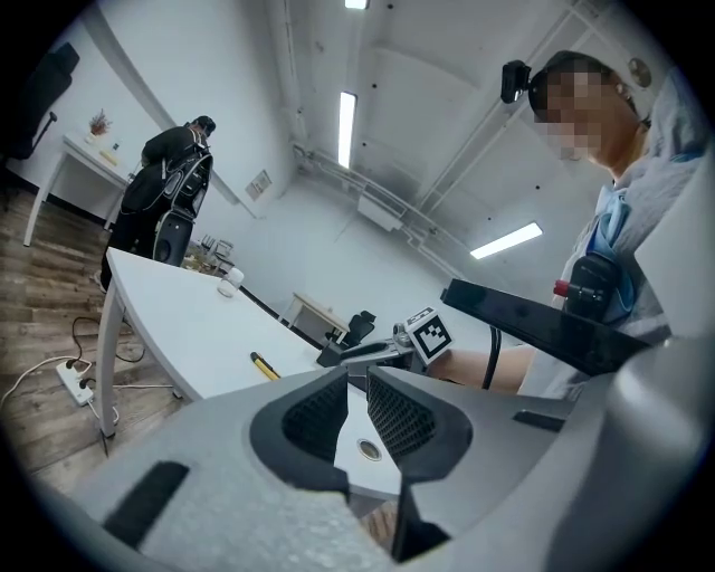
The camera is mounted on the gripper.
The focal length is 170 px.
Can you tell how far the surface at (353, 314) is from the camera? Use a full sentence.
The z-distance from the camera to the surface at (353, 314) is 3.38 metres.
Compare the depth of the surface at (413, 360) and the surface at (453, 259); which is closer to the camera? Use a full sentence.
Measured from the camera, the closer of the surface at (413, 360) and the surface at (453, 259) is the surface at (413, 360).
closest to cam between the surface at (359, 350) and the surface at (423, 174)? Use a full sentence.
When the surface at (359, 350) and the surface at (423, 174) are compared by distance to the camera, the closer is the surface at (359, 350).
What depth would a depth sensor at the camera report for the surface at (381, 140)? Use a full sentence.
From the lens, the surface at (381, 140) is about 2.23 metres away.
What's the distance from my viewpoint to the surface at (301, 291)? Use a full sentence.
The camera sees the surface at (301, 291) at a depth of 3.36 metres.
